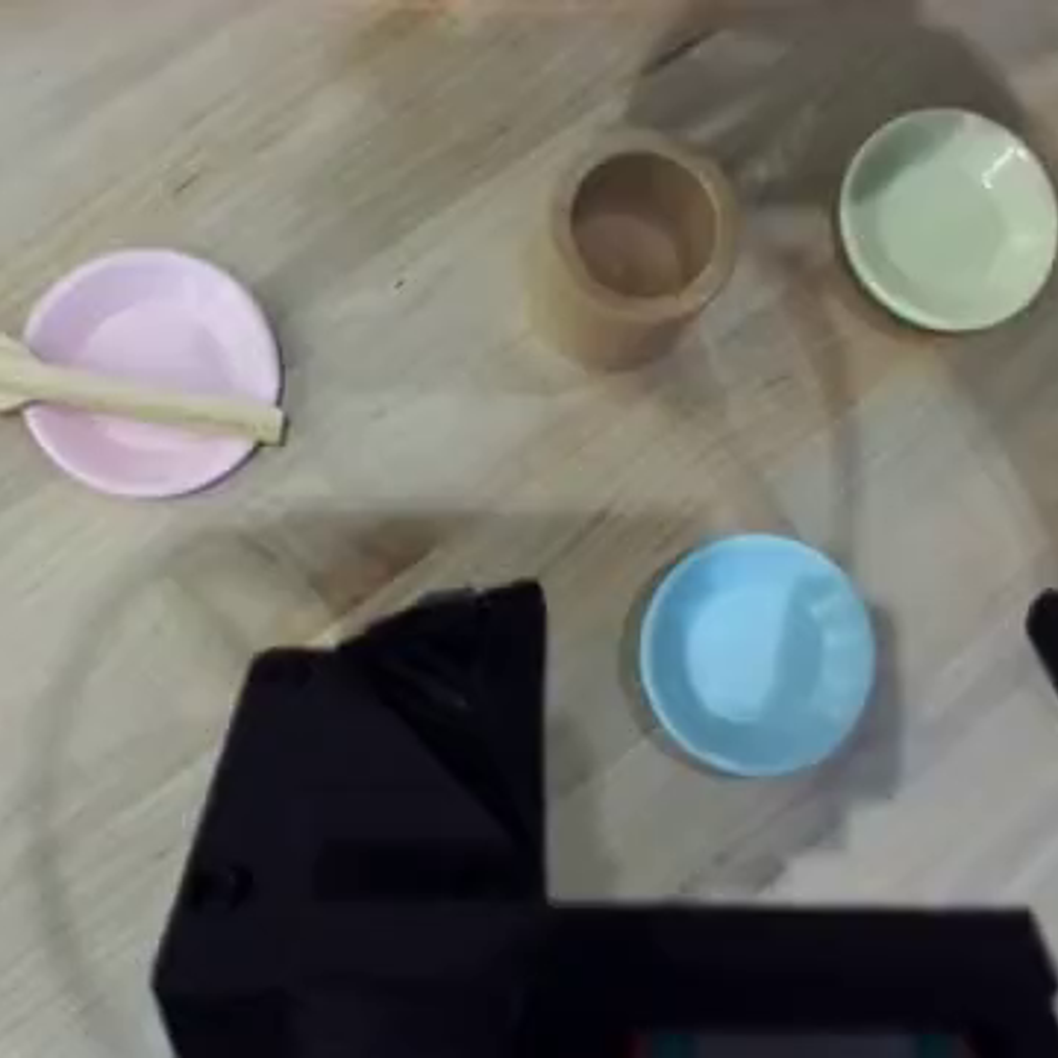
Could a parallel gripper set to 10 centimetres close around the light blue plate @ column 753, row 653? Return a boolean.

True

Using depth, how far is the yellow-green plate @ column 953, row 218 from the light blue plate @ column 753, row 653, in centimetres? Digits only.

17.1

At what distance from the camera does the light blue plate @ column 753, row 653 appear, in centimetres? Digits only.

35.8

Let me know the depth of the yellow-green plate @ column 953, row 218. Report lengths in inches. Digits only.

15.0

